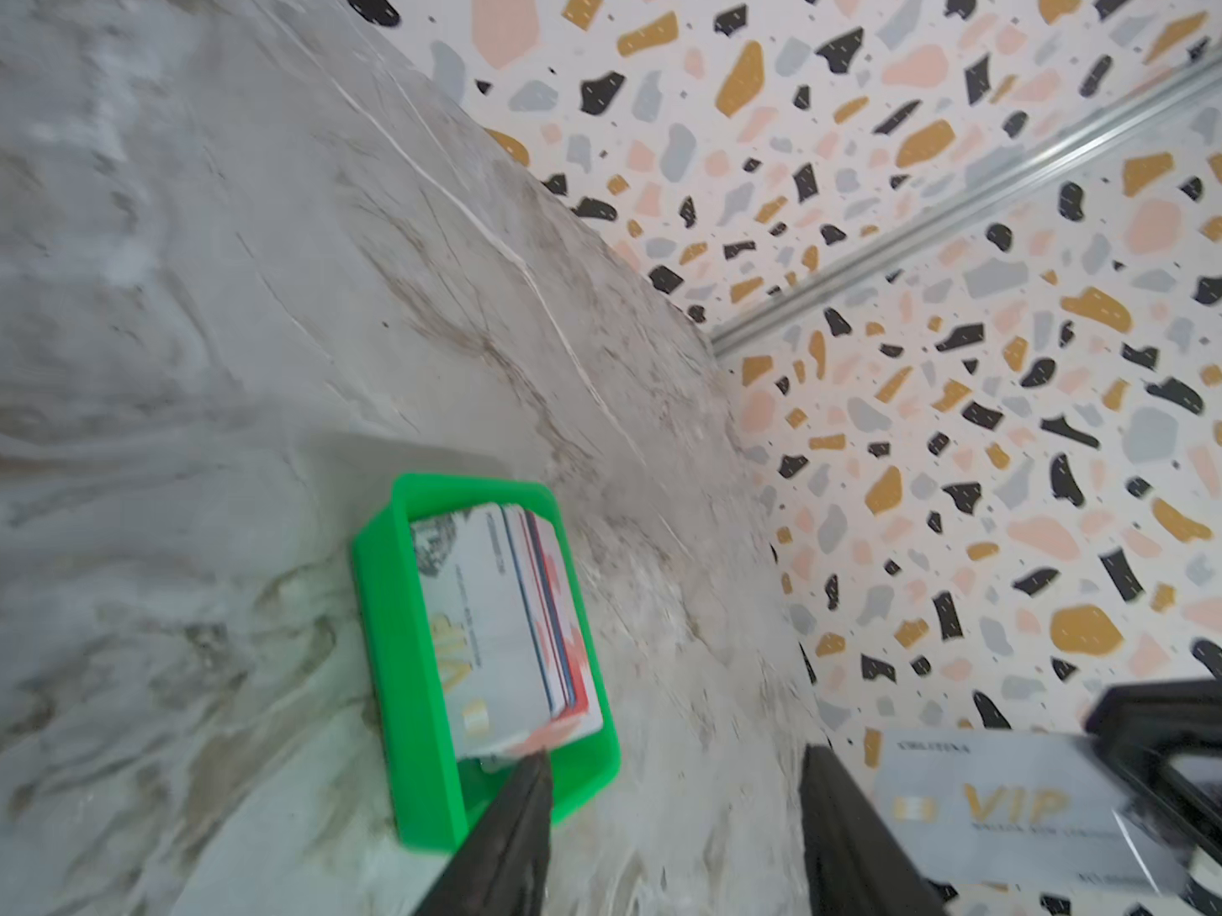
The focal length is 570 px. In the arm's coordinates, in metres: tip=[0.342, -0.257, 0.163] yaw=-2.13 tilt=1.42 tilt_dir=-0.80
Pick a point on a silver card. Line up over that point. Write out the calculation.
Silver card: at (1004, 809)
Going straight down, the gripper lands at: (196, 904)
Gap right in the image ≈ 0.100 m
Gap up in the image ≈ 0.015 m
Image right, in the arm's axes = (cos(yaw), sin(yaw)) = (cos(-2.13), sin(-2.13)) = (-0.531, -0.848)
Image up, in the arm's axes = (-sin(yaw), cos(yaw)) = (0.848, -0.531)
Move = gap right * image right + gap up * image up = 0.100 * (-0.531, -0.848) + 0.015 * (0.848, -0.531) = (-0.040, -0.093) m
Target = tip + move = (0.342, -0.257) + (-0.040, -0.093) = (0.302, -0.350) m
Length of the move = sqrt((-0.040)^2 + (-0.093)^2) = 0.101 m
Lined up before moving (within 0.02 m)? 0.101 >= 0.02, so no
